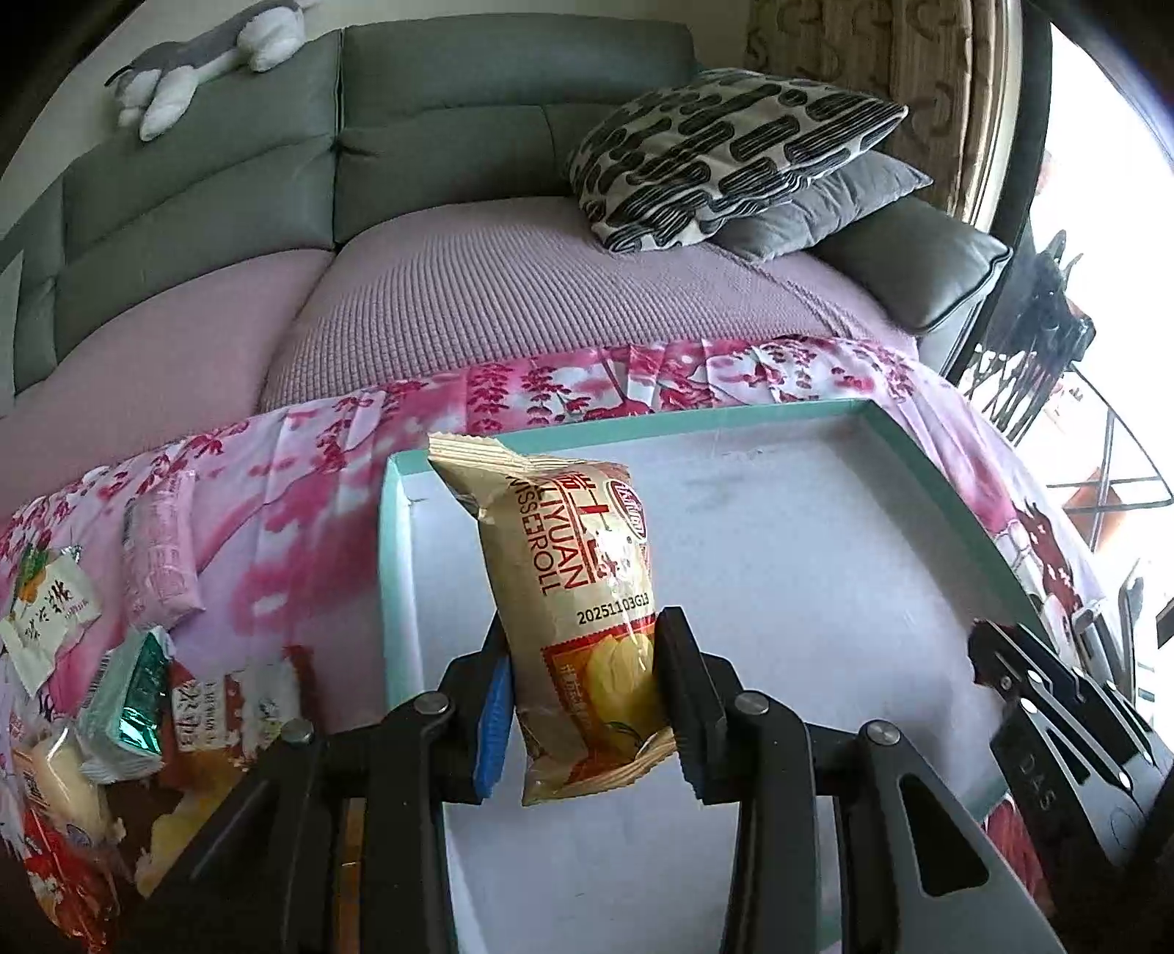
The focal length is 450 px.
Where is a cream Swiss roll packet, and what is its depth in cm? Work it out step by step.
Position in the image: (580, 610)
Edges: (495, 619), (651, 576)
Span in the image = √((651 − 495)² + (619 − 576)²) = 162 px
Real span ≈ 3.7 cm
Depth = focal length × real span / span in the image = 450 × 3.7 / 162 = 10.3 cm
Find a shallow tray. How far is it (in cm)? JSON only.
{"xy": [400, 558], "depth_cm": 17.2}
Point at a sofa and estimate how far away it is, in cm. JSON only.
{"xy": [456, 133], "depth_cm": 57.7}
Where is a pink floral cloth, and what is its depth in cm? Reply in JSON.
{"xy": [316, 470], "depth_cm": 21.8}
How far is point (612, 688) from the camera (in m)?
0.091
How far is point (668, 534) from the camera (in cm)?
20.3
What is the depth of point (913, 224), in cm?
43.0
